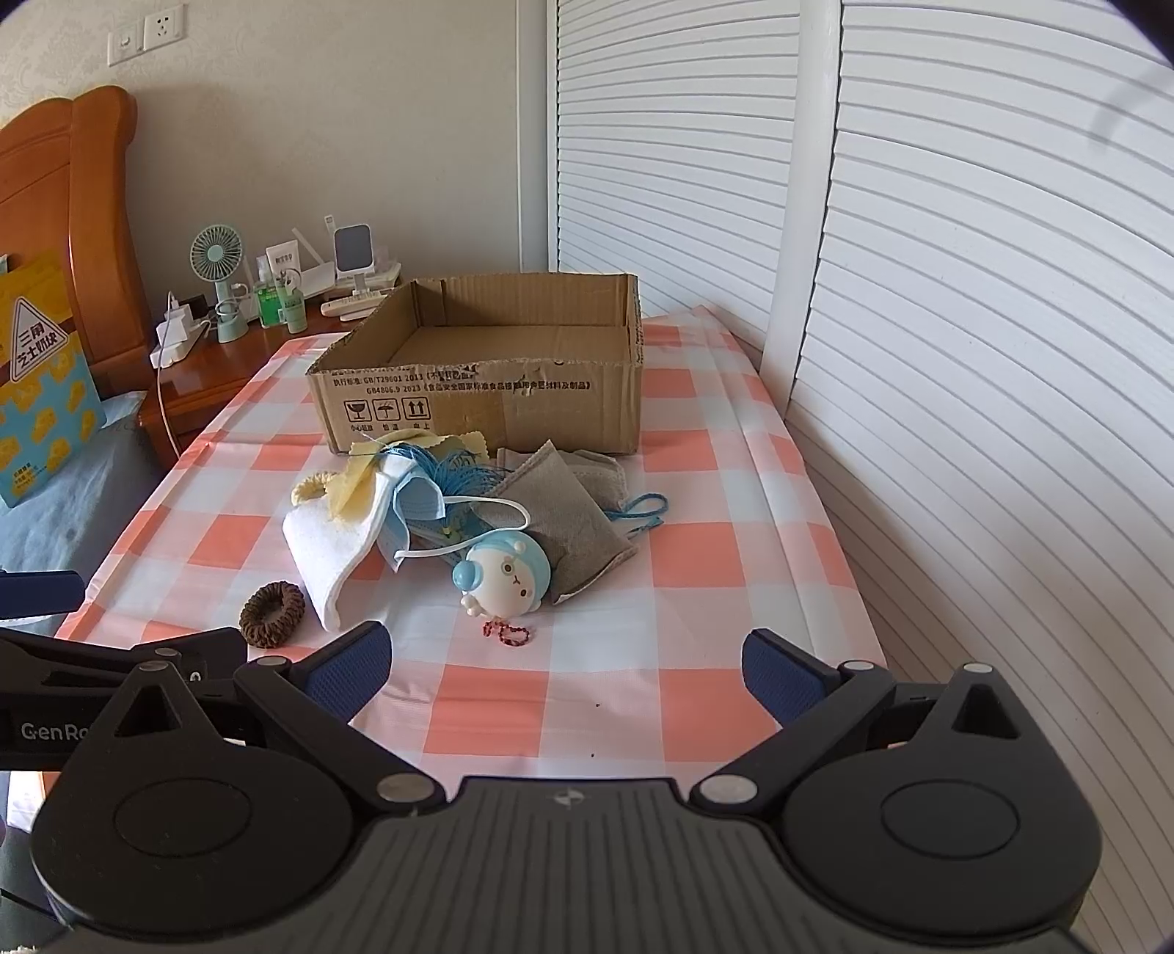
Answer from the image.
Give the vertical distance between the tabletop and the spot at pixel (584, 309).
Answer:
~29 millimeters
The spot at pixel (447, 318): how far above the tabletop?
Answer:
~22 millimeters
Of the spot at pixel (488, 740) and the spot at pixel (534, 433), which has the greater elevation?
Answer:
The spot at pixel (534, 433)
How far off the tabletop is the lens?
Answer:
~234 millimeters
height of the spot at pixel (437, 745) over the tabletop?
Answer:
~0 millimeters
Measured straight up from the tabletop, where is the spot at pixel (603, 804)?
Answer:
~171 millimeters
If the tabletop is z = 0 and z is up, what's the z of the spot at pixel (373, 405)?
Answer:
~46 millimeters
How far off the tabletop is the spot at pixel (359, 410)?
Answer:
~43 millimeters
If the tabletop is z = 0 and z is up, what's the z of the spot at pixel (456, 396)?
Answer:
~52 millimeters
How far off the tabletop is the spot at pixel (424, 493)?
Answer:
~61 millimeters
